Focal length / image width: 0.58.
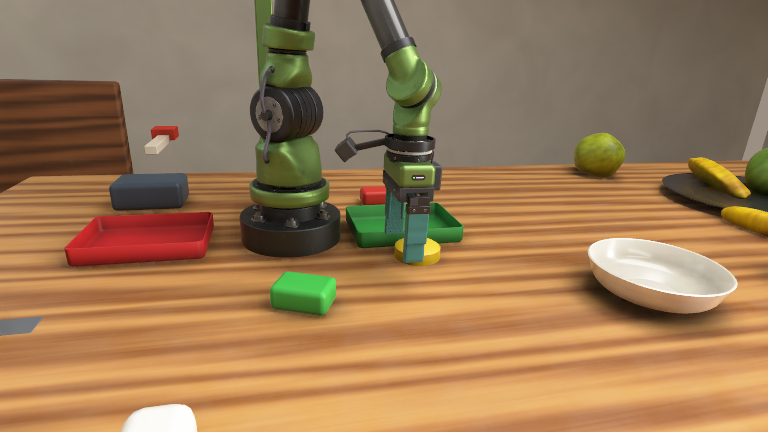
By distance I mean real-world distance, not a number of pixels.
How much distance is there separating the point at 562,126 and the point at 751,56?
4.656 ft

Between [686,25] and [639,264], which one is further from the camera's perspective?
[686,25]

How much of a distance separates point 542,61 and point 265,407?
8.985ft

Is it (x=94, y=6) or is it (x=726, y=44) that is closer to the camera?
(x=94, y=6)

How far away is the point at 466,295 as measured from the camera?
62.8cm

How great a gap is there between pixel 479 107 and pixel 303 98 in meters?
2.174

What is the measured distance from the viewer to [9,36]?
206.2 centimetres

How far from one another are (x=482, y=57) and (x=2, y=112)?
2197mm

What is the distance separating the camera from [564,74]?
2.760 meters

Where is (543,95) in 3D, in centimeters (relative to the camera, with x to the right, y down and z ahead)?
(97.4, -73.6, 277.5)

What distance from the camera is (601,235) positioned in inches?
33.89

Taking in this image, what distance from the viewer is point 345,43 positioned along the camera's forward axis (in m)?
2.407

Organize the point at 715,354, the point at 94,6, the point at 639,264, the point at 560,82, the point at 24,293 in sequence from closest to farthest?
the point at 715,354 → the point at 24,293 → the point at 639,264 → the point at 94,6 → the point at 560,82

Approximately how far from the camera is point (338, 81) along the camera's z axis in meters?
2.465

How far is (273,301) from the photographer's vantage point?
567 millimetres

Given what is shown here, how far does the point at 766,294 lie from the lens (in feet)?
2.175

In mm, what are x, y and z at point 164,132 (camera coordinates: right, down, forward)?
(-506, -192, 1047)

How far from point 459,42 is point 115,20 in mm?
1736

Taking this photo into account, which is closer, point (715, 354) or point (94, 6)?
point (715, 354)

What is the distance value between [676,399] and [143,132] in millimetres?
2492

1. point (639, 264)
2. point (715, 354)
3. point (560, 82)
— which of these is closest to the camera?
point (715, 354)

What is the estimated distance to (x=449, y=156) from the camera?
2.767m

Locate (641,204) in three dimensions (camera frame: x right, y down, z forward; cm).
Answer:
(59.9, -2.7, 105.6)
